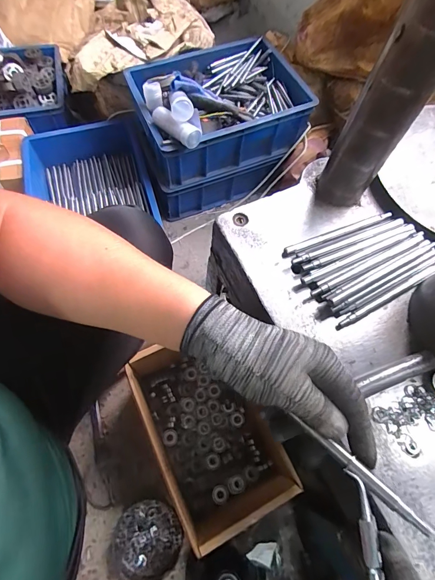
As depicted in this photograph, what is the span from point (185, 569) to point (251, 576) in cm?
12.6

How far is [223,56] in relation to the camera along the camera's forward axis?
2.896 ft

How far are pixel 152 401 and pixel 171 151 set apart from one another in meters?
0.538

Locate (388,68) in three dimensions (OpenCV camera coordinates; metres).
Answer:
(0.165, -0.216, 0.319)

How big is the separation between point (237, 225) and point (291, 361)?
24.8 centimetres

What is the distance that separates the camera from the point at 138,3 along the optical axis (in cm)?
91.4

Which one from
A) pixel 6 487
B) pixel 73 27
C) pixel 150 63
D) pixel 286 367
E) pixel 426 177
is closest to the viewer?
pixel 286 367

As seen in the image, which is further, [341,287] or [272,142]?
[272,142]

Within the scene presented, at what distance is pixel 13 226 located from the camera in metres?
0.317

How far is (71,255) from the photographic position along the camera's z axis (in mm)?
318

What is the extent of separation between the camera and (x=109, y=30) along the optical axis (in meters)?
0.860

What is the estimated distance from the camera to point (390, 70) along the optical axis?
0.318 m

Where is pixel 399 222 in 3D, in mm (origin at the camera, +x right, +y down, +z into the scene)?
(243, -93, 463)

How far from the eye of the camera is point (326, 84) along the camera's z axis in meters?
0.898

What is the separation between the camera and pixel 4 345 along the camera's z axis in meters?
0.533

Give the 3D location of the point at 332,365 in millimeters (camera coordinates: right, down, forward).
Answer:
(91, 58, 288)

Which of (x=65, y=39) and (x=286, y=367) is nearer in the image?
(x=286, y=367)

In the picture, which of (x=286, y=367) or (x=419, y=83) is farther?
(x=419, y=83)

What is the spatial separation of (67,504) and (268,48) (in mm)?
1049

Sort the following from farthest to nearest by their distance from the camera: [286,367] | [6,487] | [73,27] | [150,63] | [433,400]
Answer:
1. [73,27]
2. [150,63]
3. [433,400]
4. [6,487]
5. [286,367]

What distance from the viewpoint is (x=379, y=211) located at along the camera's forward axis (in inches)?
19.10

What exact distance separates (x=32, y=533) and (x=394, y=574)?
28.7 cm

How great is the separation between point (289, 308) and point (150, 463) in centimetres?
52.6
